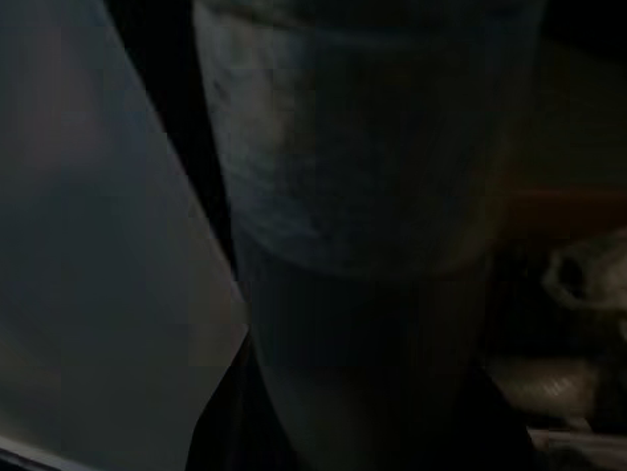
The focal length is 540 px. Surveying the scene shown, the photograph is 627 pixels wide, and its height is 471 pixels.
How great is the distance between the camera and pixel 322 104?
5.2 centimetres

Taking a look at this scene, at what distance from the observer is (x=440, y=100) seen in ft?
0.168

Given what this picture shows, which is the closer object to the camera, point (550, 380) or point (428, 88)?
point (428, 88)

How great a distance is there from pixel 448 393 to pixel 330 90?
0.119ft

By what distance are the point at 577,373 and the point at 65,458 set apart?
651 millimetres

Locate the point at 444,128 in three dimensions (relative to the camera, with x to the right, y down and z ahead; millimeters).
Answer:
(13, -11, 53)

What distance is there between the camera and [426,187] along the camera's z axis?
0.056 metres

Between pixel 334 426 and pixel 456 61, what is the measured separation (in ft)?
0.132

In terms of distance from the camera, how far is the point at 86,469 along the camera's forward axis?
697mm

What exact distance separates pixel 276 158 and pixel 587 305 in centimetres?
66.0

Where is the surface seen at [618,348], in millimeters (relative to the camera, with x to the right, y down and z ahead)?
(340, 126, 580)

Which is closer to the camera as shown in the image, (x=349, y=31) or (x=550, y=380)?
(x=349, y=31)

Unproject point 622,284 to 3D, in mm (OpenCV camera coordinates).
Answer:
(356, 57, 602)

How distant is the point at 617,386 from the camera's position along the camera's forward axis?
587mm

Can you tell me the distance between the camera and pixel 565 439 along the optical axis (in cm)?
57.1

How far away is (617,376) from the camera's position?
58.9 cm

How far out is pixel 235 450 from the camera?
0.062 m

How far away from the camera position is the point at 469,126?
0.176ft

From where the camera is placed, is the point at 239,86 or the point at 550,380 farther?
the point at 550,380
